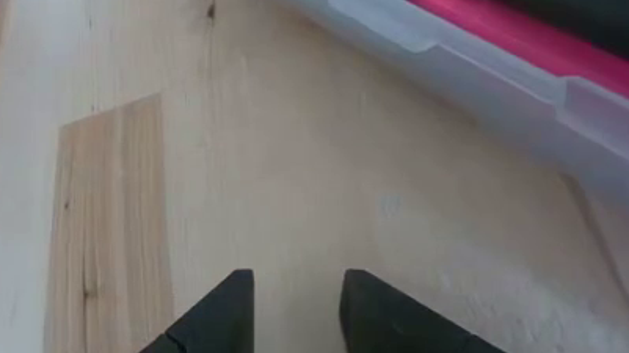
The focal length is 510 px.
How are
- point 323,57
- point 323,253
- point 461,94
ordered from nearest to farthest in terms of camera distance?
point 461,94, point 323,253, point 323,57

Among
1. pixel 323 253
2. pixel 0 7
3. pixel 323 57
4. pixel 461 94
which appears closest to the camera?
pixel 461 94

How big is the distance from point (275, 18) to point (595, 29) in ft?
0.299

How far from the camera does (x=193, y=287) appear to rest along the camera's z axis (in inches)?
4.82

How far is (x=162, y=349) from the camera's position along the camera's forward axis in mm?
67

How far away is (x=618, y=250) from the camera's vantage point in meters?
0.105

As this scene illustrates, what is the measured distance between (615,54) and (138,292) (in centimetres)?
11.1

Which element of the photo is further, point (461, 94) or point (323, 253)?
point (323, 253)

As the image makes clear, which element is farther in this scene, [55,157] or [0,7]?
[0,7]

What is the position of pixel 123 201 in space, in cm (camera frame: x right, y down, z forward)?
(-5.4, 0.7, 13.9)

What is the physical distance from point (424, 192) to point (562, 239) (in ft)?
0.094

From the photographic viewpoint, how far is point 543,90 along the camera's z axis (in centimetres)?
7.7

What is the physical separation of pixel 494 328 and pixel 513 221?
0.075 feet

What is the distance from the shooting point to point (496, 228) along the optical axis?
0.368 feet

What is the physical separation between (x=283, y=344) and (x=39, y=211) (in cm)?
8.8

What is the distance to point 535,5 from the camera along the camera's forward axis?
0.092m

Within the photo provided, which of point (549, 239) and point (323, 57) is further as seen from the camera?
point (323, 57)

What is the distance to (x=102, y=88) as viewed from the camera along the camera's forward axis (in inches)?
6.35

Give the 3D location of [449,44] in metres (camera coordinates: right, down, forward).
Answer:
(0.021, -0.021, 0.086)

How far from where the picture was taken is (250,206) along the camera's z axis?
129 mm

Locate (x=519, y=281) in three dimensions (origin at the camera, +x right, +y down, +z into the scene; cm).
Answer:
(4.1, 2.1, 10.6)

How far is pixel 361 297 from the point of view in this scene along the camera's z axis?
0.094 m

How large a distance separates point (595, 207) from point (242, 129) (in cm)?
8.4
